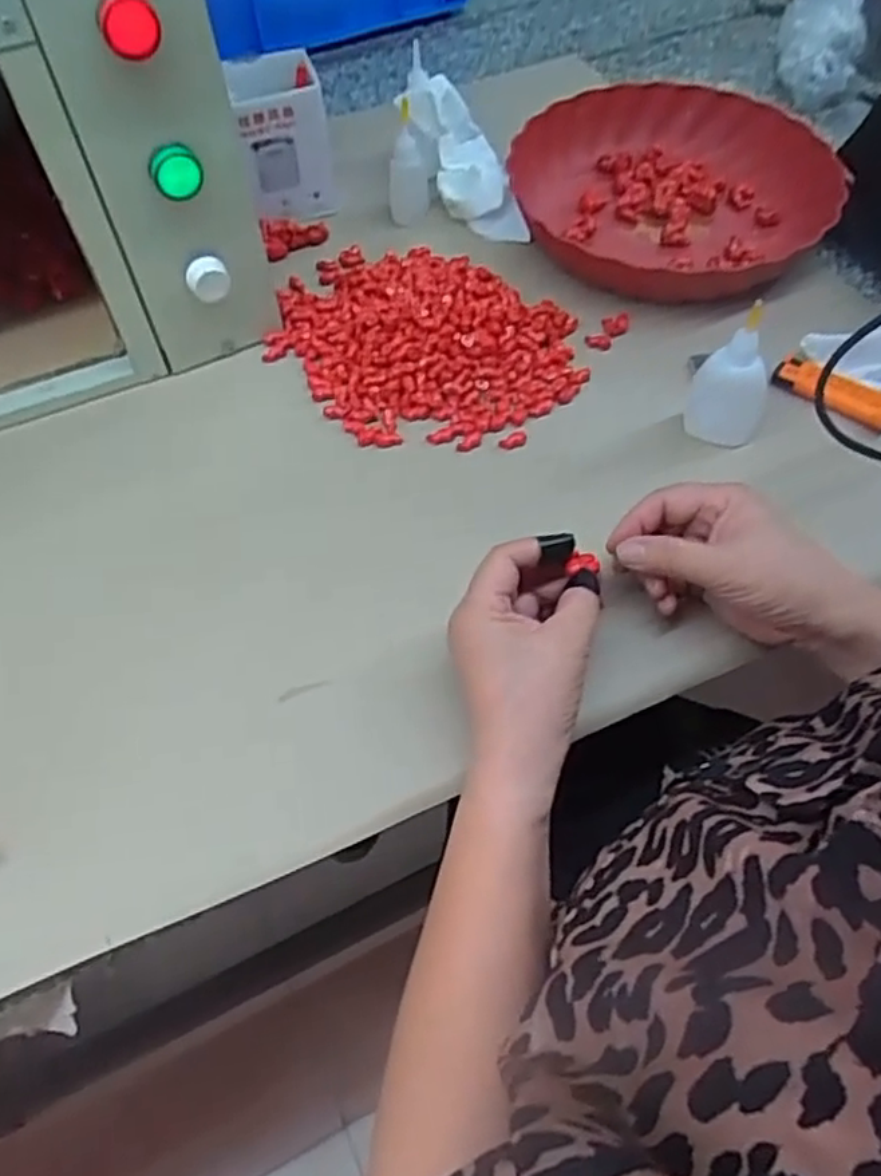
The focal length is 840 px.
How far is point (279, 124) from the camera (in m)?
0.625
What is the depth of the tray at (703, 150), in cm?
66.6
